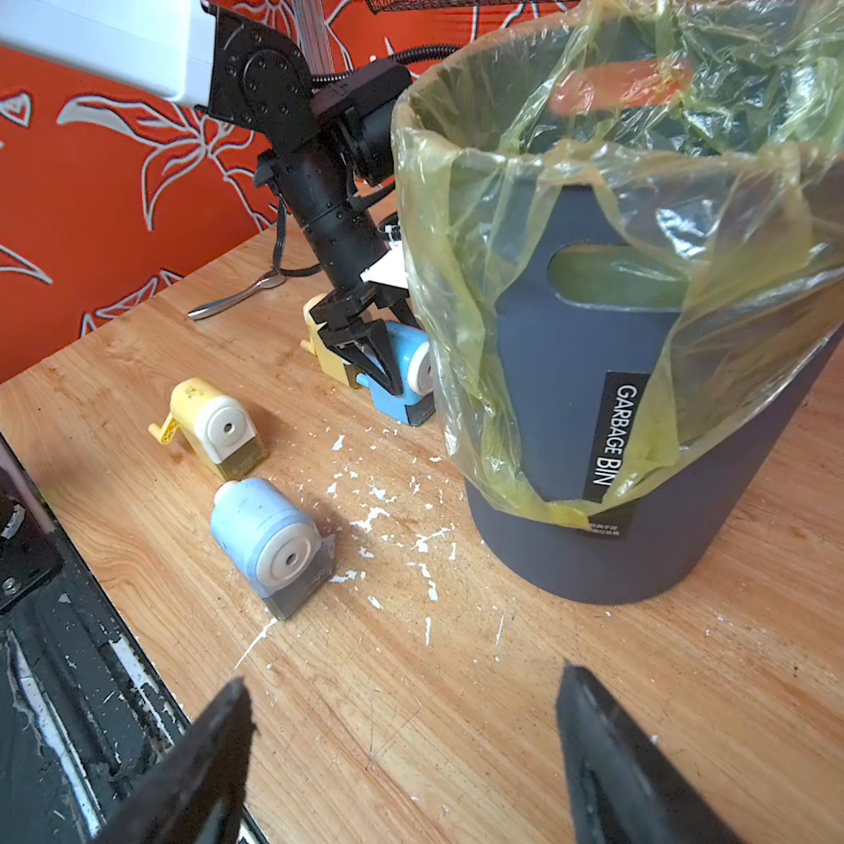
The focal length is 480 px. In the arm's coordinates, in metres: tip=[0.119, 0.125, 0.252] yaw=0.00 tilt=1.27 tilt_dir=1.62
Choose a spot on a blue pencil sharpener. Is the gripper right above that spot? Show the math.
Blue pencil sharpener: pixel (406, 365)
Spot straight below the gripper: below the picture
Offset right in the picture ≈ -0.029 m
Offset up in the picture ≈ 0.305 m
Picture right, in the arm's axes = (cos(yaw), sin(yaw)) = (cos(0.00), sin(0.00)) = (1.000, 0.000)
Picture up, in the arm's axes = (-sin(yaw), cos(yaw)) = (0.000, 1.000)
Move = offset right × picture right + offset up × picture up = -0.029 × (1.000, 0.000) + 0.305 × (0.000, 1.000) = (-0.029, 0.305) m
Target = tip + move = (0.119, 0.125) + (-0.029, 0.305) = (0.090, 0.430) m
Length of the move = √((-0.029)² + 0.305²) = 0.306 m
Lined up (within 0.02 m)? 0.306 ≥ 0.02, so no
